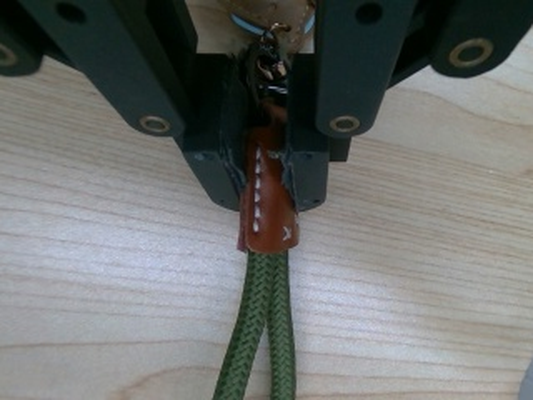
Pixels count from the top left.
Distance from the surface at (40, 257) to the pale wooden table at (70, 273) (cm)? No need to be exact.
1 centimeter.
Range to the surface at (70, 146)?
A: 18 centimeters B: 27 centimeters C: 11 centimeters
C
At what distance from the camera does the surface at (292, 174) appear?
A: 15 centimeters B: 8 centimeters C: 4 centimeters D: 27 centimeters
B
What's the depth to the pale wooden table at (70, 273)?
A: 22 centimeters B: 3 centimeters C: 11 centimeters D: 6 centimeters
C
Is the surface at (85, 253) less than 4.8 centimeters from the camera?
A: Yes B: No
B
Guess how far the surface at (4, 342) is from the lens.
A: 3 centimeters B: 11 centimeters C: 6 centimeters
B
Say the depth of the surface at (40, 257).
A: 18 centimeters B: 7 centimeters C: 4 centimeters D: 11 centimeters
D
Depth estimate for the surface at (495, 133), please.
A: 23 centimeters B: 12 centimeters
B
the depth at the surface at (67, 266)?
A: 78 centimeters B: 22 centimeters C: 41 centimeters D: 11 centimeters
D
